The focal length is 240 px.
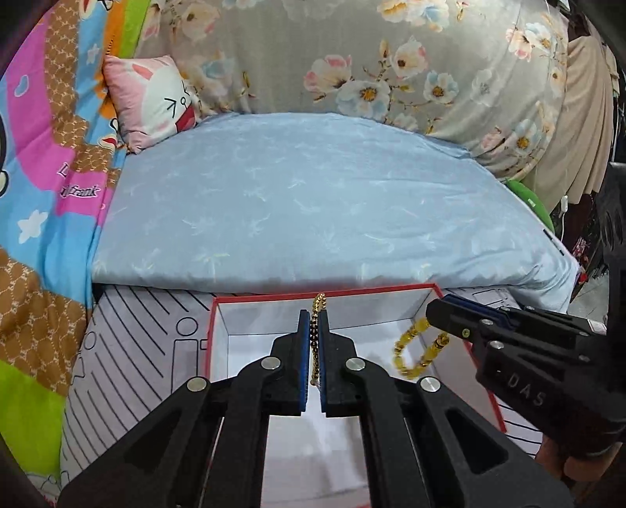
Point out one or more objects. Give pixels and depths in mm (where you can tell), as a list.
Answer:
- red box (211,332): 172 mm
- gold bead bracelet (315,340)
- pale blue bedding (313,203): 383 mm

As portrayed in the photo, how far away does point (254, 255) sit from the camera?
0.280 meters

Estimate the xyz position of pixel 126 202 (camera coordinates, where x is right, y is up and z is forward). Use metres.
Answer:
(-0.332, 0.093, 0.328)

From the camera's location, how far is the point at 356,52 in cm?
63.8

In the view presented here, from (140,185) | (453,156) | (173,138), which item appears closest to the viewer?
(140,185)

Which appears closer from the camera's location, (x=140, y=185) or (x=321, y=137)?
(x=140, y=185)

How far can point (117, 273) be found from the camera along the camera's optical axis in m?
0.229

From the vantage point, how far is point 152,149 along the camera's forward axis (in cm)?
52.2

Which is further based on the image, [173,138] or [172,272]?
[173,138]

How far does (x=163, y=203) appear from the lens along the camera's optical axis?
0.335m

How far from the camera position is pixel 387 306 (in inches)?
9.71

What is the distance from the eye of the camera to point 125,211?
30.9 centimetres

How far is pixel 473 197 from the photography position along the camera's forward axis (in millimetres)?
556

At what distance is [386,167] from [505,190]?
2.062 ft

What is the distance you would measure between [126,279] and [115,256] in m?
0.040

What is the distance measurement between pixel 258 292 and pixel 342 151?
1.664ft

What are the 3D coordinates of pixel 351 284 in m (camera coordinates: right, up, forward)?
(0.044, -0.035, 0.271)

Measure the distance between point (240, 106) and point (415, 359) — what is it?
38.41 inches
